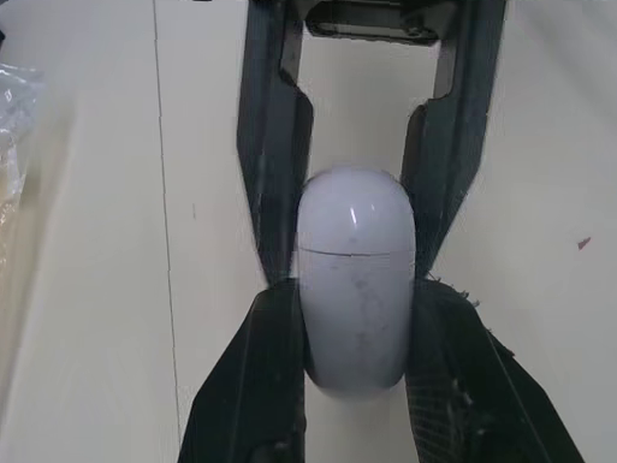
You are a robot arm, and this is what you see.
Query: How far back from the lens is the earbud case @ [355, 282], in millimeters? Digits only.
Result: 77
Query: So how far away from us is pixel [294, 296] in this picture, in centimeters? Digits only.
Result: 8.2
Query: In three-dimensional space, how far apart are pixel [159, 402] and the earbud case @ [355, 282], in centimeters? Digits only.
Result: 23.2
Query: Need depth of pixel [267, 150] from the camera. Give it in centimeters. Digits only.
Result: 10.4
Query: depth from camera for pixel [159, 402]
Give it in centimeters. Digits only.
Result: 26.9
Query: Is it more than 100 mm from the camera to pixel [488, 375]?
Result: no
